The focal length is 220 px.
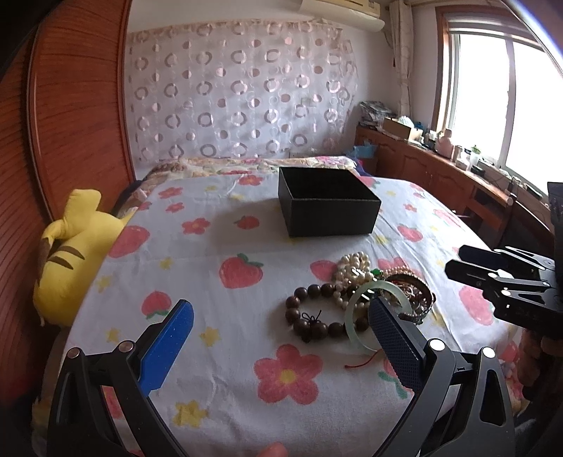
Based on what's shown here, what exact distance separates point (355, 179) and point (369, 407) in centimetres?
32.4

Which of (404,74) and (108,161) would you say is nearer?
(108,161)

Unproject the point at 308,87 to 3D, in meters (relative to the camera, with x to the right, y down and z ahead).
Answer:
(0.269, -1.487, 1.728)

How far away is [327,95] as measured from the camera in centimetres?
180.2

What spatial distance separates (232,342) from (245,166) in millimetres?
1287

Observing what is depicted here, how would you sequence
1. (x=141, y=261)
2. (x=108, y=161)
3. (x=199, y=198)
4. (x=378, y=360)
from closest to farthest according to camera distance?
1. (x=378, y=360)
2. (x=141, y=261)
3. (x=199, y=198)
4. (x=108, y=161)

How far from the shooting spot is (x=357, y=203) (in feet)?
0.873

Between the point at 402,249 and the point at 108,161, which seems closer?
the point at 402,249

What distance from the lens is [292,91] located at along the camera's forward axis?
1.741m

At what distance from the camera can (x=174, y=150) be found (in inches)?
72.17

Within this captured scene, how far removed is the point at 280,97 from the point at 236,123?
0.497m

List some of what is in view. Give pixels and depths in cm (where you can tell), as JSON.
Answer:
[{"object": "open black box", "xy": [329, 207], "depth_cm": 26.6}, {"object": "wooden wardrobe", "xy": [70, 105]}, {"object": "yellow plush toy", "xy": [70, 242]}, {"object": "folded quilt", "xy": [253, 167], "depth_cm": 129.9}, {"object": "wooden cabinet", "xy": [457, 175], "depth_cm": 103.3}, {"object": "dark wooden bead bracelet", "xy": [310, 313]}]

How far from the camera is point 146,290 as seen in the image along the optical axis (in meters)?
0.202

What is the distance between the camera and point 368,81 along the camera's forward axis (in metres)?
1.746

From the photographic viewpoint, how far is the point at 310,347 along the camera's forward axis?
6.64 inches

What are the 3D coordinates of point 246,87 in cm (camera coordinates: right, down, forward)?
(-32.7, -141.3, 163.9)

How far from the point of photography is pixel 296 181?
14.33 inches
